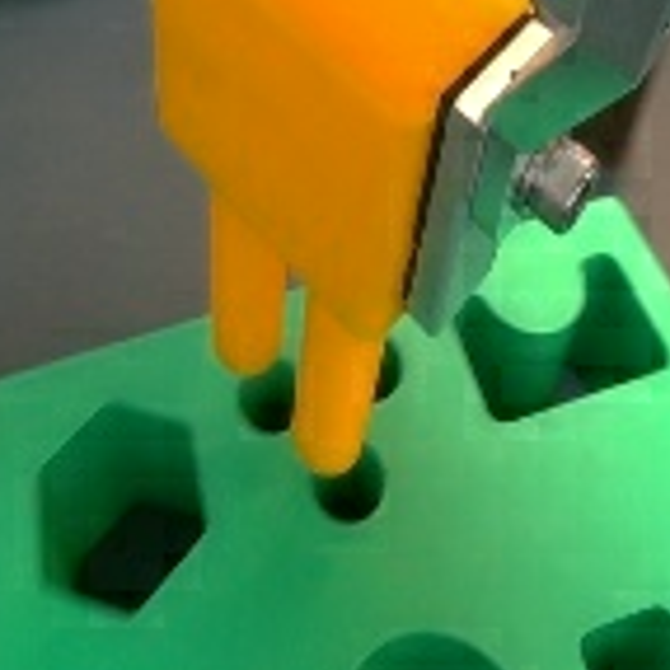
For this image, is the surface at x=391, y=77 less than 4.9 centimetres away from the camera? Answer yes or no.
No
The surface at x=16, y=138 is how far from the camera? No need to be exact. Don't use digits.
Thirty-six centimetres
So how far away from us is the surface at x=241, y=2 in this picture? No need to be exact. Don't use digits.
Thirteen centimetres
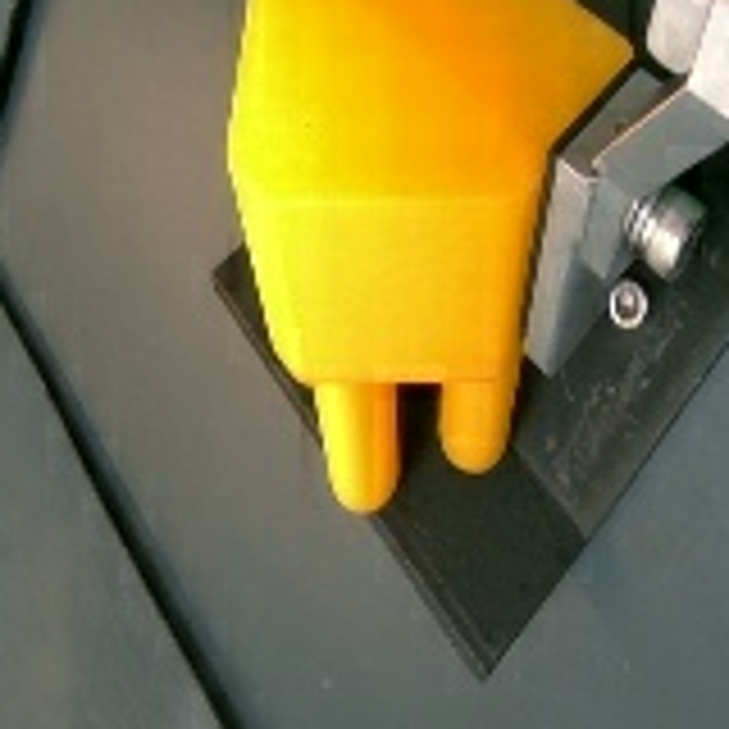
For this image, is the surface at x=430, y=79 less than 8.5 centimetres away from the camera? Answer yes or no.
No
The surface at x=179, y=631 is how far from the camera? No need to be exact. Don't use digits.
Thirty centimetres
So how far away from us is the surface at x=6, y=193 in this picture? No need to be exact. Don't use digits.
Thirty-five centimetres
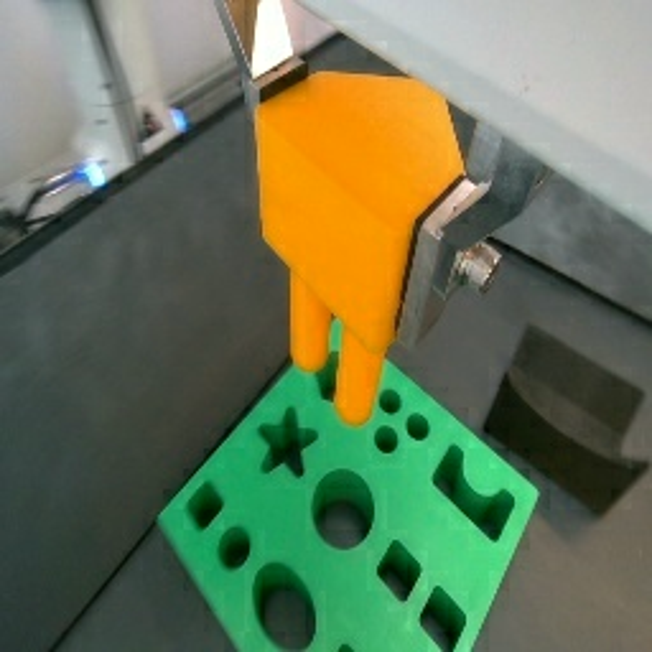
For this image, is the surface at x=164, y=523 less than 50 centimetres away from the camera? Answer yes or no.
Yes
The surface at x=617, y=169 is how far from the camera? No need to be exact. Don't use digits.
Six centimetres
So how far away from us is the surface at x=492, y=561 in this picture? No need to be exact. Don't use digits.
Thirty-one centimetres
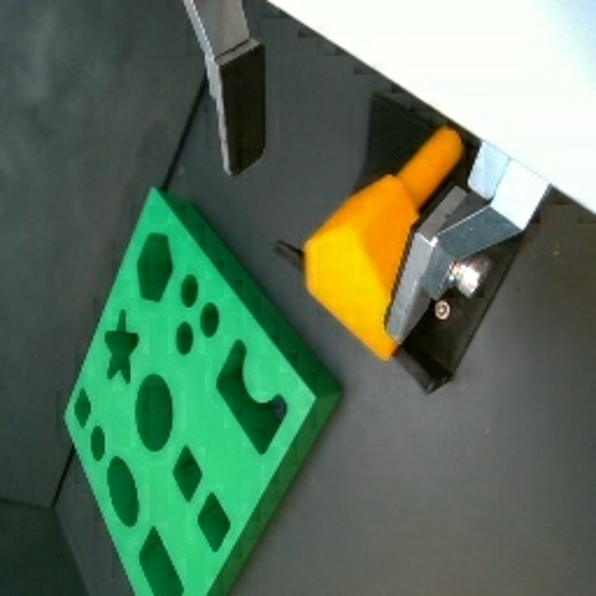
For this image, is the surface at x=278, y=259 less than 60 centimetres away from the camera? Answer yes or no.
Yes
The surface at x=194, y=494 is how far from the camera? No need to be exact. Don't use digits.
Thirty centimetres
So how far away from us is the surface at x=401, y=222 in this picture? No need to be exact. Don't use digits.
Nineteen centimetres
